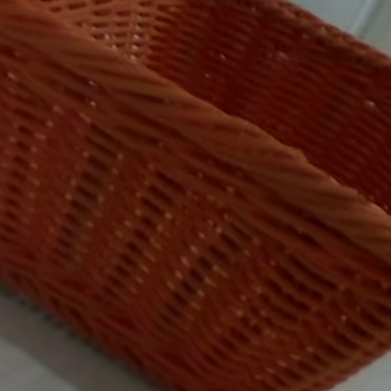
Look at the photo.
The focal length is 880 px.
**Question:** Find the distance between the spot at (55,318) and the camera. Round it.
**Answer:** Somewhere near 31cm.

**Question:** depth of the spot at (93,329)
Round it.
**Answer:** Around 30cm.

**Question:** Which is further into the scene, the spot at (72,292) or the basket at pixel (229,202)?
**Answer:** The more distant is the spot at (72,292).

**Question:** Tell me if the spot at (60,83) is beyond 11cm from the camera.
**Answer:** yes

**Question:** the depth at the spot at (89,61)? Round it.
**Answer:** Roughly 24cm from the viewpoint.

